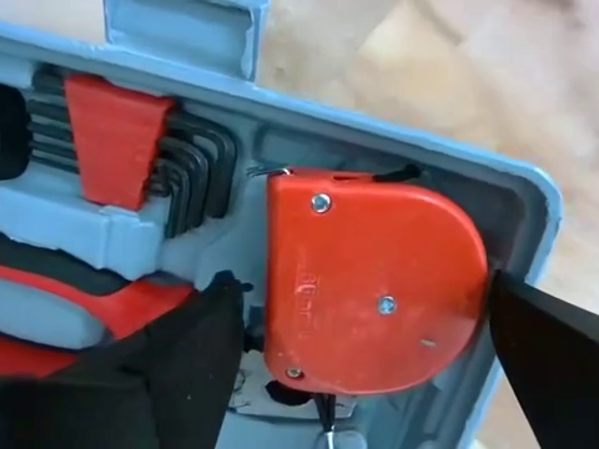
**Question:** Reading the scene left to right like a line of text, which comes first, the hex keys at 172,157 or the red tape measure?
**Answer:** the hex keys

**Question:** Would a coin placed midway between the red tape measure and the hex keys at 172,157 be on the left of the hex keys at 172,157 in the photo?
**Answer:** no

